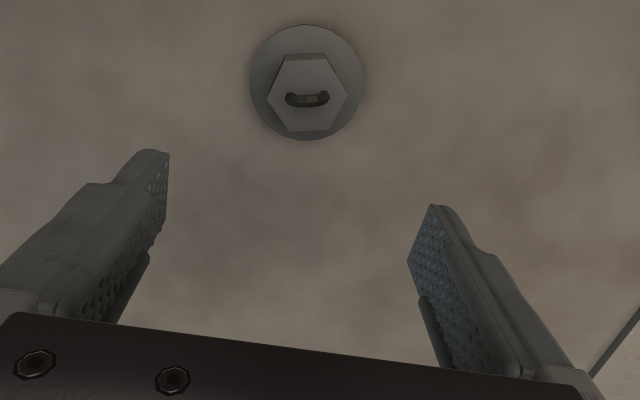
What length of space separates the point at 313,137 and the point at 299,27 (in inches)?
3.00

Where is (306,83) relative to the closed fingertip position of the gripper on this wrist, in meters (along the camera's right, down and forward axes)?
(0.000, -0.078, 0.104)

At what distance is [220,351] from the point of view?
0.204 feet

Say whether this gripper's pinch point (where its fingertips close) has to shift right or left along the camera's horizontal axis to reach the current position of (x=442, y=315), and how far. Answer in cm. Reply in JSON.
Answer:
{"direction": "right", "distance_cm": 4.7}

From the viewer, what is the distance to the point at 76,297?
0.079m

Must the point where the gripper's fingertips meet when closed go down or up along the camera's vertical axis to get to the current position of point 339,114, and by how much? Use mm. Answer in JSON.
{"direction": "up", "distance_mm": 66}

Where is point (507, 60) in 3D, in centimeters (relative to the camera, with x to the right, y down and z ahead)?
(13.4, -10.0, 29.1)

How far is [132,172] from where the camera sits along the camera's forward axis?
12.1 centimetres

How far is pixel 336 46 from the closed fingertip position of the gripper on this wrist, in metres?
0.163

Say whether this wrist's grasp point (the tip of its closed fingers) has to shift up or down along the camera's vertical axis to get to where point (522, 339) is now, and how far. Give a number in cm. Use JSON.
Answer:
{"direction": "down", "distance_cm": 2.9}

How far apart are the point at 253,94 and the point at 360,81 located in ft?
0.248

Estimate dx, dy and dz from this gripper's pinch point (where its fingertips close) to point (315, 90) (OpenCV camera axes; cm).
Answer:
(0.5, -7.4, 10.6)

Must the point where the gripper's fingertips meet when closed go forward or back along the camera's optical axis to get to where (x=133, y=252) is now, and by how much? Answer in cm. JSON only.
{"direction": "back", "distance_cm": 3.6}

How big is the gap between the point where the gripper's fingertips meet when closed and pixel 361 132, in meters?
0.172

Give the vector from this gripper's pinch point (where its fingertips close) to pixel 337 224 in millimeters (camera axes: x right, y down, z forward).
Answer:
(23, 17, 196)

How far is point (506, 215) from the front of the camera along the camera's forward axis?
353mm

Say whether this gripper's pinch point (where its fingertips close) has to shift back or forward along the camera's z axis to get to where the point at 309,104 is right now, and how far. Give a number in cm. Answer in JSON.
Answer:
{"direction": "forward", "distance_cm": 9.6}

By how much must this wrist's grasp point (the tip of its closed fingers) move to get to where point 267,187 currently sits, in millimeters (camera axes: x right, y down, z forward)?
(-34, -14, 177)

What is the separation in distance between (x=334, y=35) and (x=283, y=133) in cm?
7.7

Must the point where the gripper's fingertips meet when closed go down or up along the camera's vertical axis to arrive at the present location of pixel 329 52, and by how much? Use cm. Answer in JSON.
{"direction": "up", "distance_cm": 10.4}
